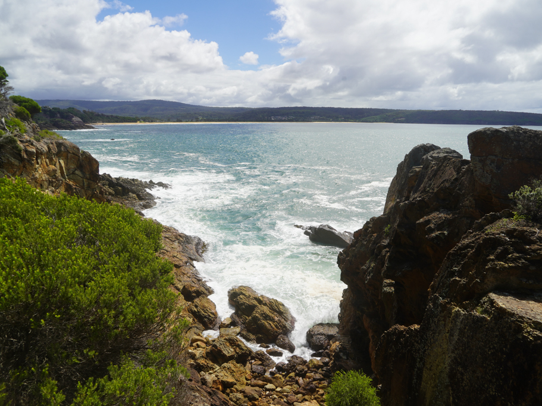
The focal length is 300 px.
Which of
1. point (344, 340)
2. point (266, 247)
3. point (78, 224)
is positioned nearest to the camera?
point (78, 224)

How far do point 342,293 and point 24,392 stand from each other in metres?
15.2

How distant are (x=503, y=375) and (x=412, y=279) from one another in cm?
543

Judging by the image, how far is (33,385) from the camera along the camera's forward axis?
263 inches

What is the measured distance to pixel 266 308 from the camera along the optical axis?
1706cm

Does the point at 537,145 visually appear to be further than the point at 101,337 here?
Yes

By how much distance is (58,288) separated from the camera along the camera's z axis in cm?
783

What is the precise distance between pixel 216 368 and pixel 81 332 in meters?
6.30

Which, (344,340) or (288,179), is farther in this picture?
(288,179)

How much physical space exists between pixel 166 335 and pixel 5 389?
347 centimetres

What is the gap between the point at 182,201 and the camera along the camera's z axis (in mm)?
38578

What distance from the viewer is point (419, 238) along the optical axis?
37.7ft

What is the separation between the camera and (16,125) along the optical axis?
23556 mm

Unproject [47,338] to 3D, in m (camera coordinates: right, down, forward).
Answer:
(-5.21, 3.16, 7.24)

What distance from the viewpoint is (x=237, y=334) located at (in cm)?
1557

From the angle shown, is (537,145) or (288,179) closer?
(537,145)

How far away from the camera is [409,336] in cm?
861

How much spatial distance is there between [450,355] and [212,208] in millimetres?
31984

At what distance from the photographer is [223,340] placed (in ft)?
45.8

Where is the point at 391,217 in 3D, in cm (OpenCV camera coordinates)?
(594, 74, 1476)

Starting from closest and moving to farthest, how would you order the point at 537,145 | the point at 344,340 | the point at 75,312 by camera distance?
the point at 75,312, the point at 537,145, the point at 344,340

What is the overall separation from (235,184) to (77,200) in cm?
3574

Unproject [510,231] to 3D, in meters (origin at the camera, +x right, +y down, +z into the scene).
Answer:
(5.72, 0.68, 7.04)
